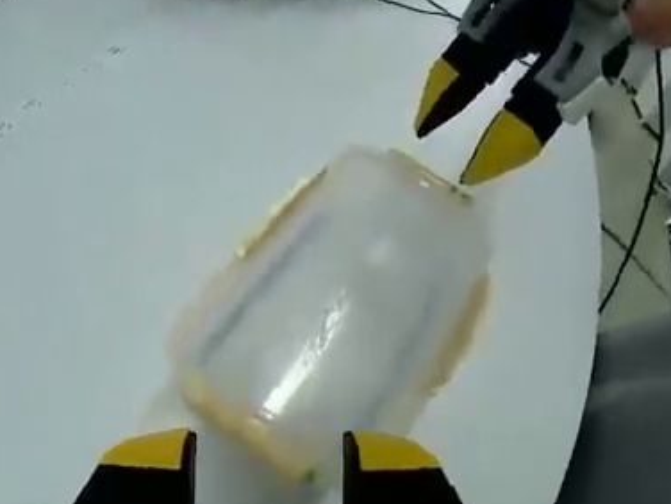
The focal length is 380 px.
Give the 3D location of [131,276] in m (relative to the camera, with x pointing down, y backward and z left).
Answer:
(0.016, -0.220, 0.132)

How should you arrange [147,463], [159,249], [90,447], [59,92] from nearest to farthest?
[147,463], [90,447], [159,249], [59,92]

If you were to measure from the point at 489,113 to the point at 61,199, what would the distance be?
47.5 cm

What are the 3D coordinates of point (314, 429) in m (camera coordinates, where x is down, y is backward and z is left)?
(0.102, -0.200, 0.009)

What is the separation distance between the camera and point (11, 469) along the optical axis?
0.132 metres

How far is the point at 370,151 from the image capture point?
1.092 ft

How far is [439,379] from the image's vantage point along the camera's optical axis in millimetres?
235

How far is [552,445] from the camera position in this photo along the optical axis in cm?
22.8

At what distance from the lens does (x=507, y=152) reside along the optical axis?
0.168 meters

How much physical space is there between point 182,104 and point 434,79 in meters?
0.235

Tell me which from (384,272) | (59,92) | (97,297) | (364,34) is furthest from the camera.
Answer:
(364,34)

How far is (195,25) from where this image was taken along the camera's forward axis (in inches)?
15.99

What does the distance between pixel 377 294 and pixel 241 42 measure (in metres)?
0.343

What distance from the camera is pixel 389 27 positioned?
1.663 ft

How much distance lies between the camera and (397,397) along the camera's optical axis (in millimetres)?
223

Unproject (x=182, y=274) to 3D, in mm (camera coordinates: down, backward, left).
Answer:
(14, -230, 98)

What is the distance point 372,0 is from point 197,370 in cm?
65.1

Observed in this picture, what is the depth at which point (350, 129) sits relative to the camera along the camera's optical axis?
34.2 centimetres

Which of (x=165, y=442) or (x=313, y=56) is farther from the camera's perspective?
(x=313, y=56)

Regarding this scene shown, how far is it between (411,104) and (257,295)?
0.282 metres

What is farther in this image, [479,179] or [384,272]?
[384,272]

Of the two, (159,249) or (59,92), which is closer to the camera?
(159,249)

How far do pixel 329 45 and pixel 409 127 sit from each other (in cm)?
16.8
